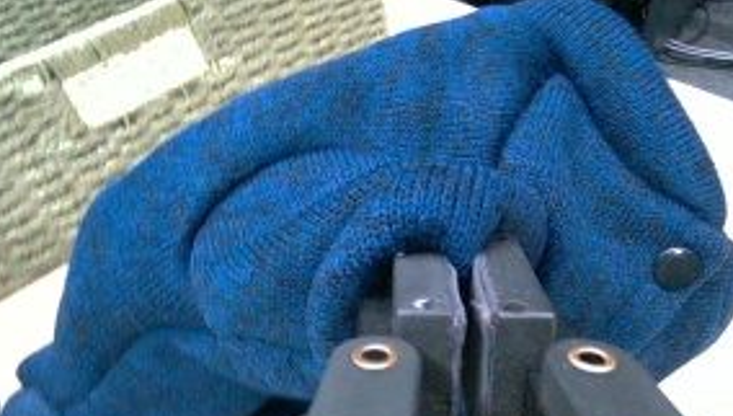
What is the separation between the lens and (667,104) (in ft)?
0.366

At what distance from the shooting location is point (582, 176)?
0.116 m

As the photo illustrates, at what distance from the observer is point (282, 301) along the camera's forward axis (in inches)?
4.25

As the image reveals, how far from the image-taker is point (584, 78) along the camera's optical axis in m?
0.117

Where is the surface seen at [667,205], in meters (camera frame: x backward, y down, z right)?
(-0.114, -0.001, 0.063)

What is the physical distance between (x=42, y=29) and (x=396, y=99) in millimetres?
526

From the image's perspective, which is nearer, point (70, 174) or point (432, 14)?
point (70, 174)

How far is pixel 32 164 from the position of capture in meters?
0.323

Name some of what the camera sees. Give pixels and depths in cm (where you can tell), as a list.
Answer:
- garment [391,174]
- dark round snap button [677,267]: 11.4 cm
- basket [107,81]: 33.1 cm

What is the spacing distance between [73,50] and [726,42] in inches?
75.35

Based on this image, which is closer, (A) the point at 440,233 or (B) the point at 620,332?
(A) the point at 440,233

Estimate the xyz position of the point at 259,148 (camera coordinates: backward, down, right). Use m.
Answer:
(-0.125, -0.013, -0.023)

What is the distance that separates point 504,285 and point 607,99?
5.6cm

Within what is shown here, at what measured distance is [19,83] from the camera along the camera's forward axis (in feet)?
0.994

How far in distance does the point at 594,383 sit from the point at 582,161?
0.212 feet

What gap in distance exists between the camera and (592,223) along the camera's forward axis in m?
0.115

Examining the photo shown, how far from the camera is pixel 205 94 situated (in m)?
0.373

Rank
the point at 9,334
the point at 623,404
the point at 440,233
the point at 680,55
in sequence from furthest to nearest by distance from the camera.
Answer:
the point at 680,55 > the point at 9,334 > the point at 440,233 > the point at 623,404
